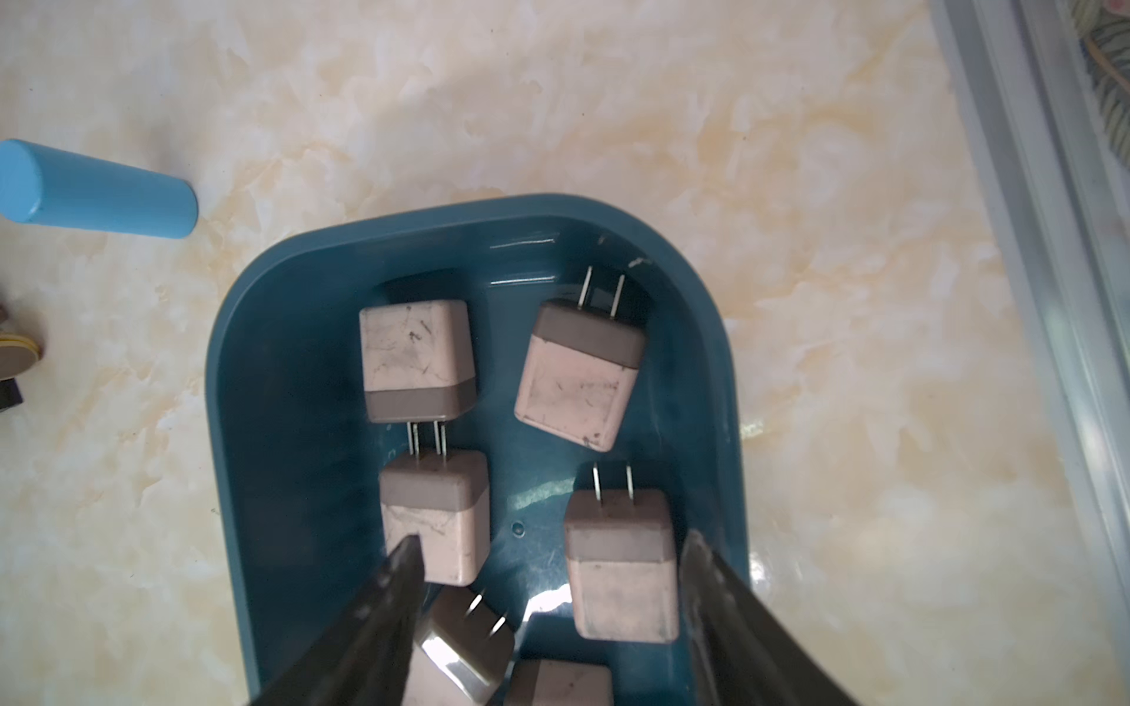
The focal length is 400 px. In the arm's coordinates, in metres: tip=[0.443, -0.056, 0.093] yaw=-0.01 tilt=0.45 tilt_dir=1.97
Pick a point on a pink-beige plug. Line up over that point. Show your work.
Pink-beige plug: at (586, 349)
Going straight down, the gripper lands at: (591, 459)
Offset right in the picture ≈ 0.000 m
Offset up in the picture ≈ 0.047 m
Picture right, in the arm's axes = (cos(yaw), sin(yaw)) = (cos(-0.01), sin(-0.01)) = (1.000, -0.010)
Picture up, in the arm's axes = (-sin(yaw), cos(yaw)) = (0.010, 1.000)
Move = offset right × picture right + offset up × picture up = 0.000 × (1.000, -0.010) + 0.047 × (0.010, 1.000) = (0.000, 0.047) m
Target = tip + move = (0.443, -0.056) + (0.000, 0.047) = (0.443, -0.009) m
Distance to move = √(0.000² + 0.047²) = 0.047 m
Lined up before moving (within 0.02 m)? 0.047 ≥ 0.02, so no
